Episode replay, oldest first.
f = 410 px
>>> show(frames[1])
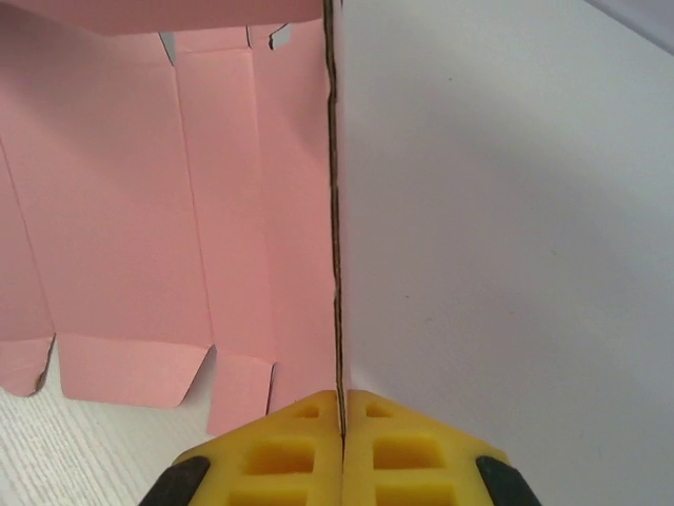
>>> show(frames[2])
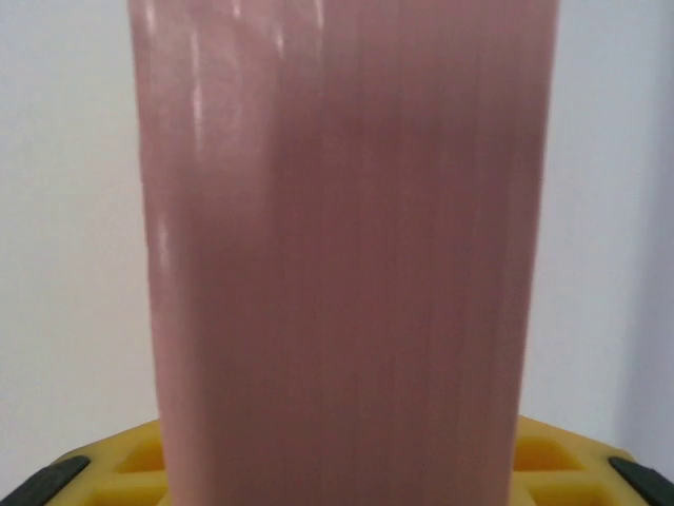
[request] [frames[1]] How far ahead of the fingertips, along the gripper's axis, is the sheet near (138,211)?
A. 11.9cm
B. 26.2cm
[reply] A
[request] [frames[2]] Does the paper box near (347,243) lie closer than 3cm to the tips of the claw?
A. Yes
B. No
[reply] B
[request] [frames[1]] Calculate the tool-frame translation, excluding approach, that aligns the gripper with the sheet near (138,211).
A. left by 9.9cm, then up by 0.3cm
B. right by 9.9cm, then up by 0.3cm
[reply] A
